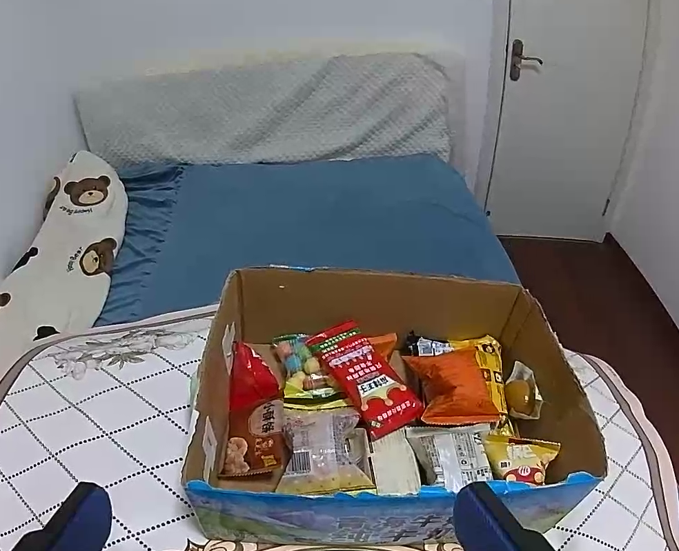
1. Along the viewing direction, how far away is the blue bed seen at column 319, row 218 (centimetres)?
129.8
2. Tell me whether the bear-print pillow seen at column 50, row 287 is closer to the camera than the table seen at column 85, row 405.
no
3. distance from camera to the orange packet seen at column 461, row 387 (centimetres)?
35.8
